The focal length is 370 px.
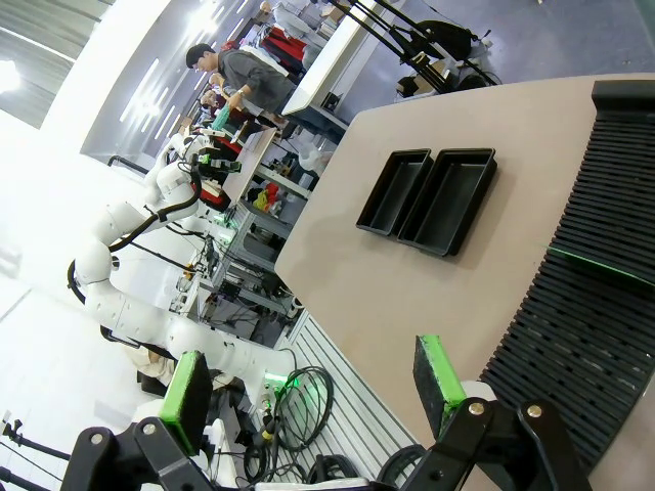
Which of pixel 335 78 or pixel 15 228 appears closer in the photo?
pixel 335 78

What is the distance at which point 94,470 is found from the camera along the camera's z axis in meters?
0.071

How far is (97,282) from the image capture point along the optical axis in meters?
0.822

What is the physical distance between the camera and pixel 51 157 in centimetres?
327.9

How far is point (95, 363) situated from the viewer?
3095 millimetres

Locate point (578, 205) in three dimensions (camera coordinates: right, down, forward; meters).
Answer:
(0.293, -0.057, 0.364)

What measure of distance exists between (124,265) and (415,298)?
2.763 meters

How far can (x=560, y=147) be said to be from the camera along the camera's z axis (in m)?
0.438

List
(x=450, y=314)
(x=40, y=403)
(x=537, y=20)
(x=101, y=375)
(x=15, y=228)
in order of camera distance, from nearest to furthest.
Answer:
(x=450, y=314)
(x=537, y=20)
(x=40, y=403)
(x=101, y=375)
(x=15, y=228)

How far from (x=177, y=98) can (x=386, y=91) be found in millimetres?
5203

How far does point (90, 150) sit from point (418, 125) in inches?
179.36

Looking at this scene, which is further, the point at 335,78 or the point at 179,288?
the point at 179,288

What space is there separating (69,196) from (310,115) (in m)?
3.001

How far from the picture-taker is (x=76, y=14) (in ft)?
9.332

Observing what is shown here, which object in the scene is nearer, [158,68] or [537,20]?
[537,20]

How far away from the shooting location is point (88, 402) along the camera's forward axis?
2.623 m

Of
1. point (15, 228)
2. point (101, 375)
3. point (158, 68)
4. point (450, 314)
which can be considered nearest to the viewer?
point (450, 314)

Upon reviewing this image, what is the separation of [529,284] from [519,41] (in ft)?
8.159

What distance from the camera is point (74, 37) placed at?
2.955 m

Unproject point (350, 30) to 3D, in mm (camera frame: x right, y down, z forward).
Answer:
(137, -1411, 2045)

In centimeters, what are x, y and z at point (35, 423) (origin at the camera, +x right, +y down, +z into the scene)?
(-233.7, 135.6, 205.2)

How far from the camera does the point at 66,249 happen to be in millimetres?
3587

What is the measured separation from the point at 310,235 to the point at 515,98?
26.18 inches
